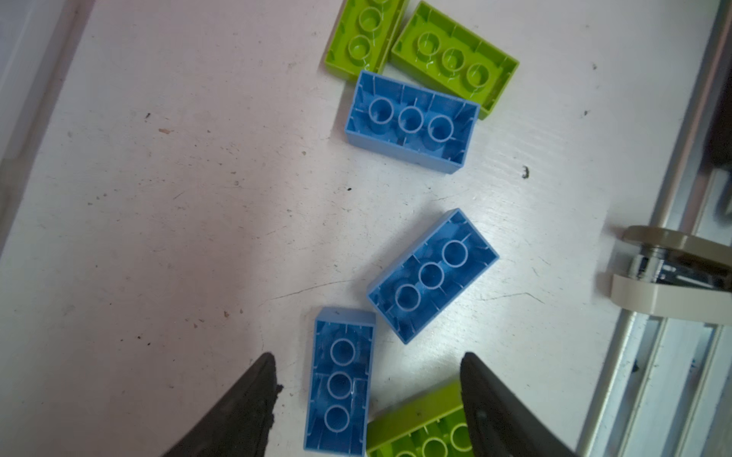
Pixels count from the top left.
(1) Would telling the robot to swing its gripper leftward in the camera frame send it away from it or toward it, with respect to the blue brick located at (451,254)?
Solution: away from it
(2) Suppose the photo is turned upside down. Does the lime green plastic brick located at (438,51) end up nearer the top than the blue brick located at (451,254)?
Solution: no
